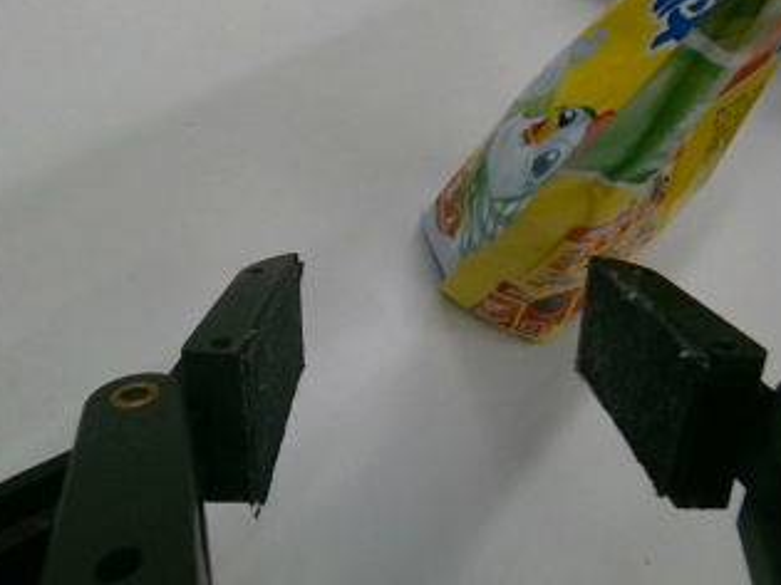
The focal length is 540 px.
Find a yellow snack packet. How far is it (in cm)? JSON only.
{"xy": [598, 154], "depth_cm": 9.9}
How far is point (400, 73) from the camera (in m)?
0.253
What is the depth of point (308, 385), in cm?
17.7
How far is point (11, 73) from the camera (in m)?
0.200
